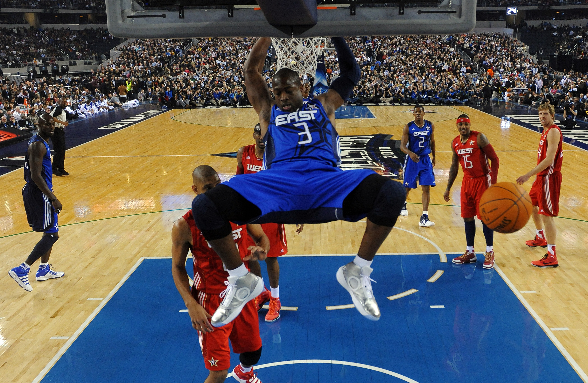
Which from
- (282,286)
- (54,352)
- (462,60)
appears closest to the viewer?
(54,352)

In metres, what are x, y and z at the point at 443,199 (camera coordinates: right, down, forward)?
(2.85, 0.15, 9.18)

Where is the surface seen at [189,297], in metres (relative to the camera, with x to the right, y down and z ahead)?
(-0.69, 0.70, 3.19)

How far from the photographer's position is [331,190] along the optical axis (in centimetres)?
238

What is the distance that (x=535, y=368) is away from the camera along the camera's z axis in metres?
4.09

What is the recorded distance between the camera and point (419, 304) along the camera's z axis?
17.2 ft

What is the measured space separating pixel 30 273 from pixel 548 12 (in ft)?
147

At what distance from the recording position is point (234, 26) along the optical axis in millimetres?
2951

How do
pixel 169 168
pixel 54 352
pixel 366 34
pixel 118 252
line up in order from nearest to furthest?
pixel 366 34 → pixel 54 352 → pixel 118 252 → pixel 169 168

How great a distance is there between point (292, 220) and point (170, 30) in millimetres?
1484

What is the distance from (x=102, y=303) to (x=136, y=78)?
23.9 meters

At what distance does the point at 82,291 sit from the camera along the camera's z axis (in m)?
5.68

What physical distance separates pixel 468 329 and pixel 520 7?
4121 cm

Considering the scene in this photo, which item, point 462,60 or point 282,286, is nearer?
point 282,286

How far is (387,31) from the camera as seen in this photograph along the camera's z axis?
2.93 metres

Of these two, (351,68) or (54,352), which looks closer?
(351,68)

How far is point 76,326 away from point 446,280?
4.16 metres

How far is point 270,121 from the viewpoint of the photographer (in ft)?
9.21

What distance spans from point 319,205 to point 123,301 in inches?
150

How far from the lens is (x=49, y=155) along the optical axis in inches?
236

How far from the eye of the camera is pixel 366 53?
1155 inches

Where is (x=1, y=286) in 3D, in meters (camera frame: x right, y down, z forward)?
(-3.56, 1.15, 5.87)

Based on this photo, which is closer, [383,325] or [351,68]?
[351,68]
